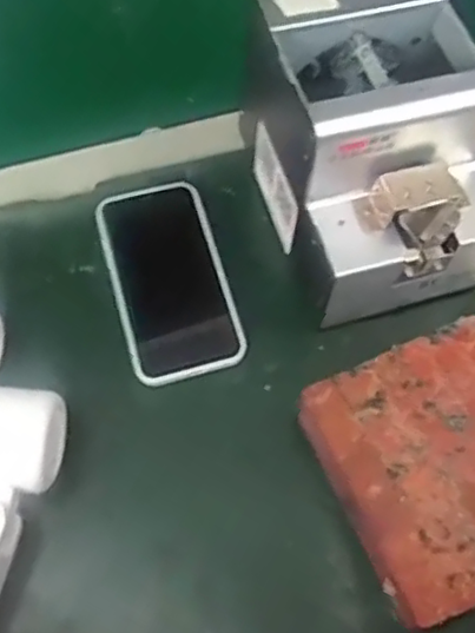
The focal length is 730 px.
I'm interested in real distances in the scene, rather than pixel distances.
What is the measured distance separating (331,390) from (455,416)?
74 mm

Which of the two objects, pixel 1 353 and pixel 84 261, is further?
pixel 84 261

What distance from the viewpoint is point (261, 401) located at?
0.474 metres

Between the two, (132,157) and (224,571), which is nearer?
(224,571)

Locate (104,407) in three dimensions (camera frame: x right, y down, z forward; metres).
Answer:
(-0.082, 0.055, 0.460)

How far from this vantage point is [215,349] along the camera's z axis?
481mm

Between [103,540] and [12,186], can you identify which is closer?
[103,540]

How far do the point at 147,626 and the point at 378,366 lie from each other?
0.197m

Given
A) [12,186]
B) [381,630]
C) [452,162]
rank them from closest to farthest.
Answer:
[381,630] → [452,162] → [12,186]

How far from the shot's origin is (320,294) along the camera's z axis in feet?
1.636

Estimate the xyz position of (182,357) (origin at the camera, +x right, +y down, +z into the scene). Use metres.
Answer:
(-0.036, 0.026, 0.479)

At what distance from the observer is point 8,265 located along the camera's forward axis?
49.6cm

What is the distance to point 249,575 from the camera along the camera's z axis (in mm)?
430

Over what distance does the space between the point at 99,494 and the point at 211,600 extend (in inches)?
3.47

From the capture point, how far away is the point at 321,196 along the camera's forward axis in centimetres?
43.9

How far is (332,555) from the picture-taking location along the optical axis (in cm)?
43.2

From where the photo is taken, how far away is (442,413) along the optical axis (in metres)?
0.433

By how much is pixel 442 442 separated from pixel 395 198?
145mm

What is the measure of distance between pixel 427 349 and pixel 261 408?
111mm

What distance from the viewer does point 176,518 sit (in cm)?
43.7

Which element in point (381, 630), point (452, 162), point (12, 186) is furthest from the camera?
point (12, 186)

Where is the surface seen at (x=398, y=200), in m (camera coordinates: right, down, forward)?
(0.096, -0.069, 0.427)

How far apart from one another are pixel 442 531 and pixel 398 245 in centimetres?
16.4
